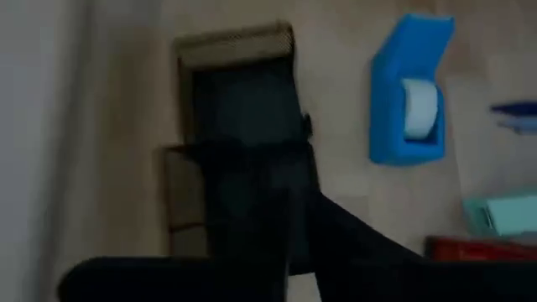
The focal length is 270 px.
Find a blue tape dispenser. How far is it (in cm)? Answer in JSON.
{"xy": [412, 92], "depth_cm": 20.6}
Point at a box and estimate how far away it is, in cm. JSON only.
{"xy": [235, 92], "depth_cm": 26.3}
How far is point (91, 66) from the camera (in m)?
0.28
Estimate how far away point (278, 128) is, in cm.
25.7
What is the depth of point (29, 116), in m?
0.28
